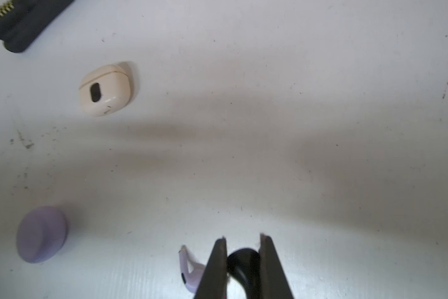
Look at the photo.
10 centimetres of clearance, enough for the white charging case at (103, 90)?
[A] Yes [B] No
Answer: A
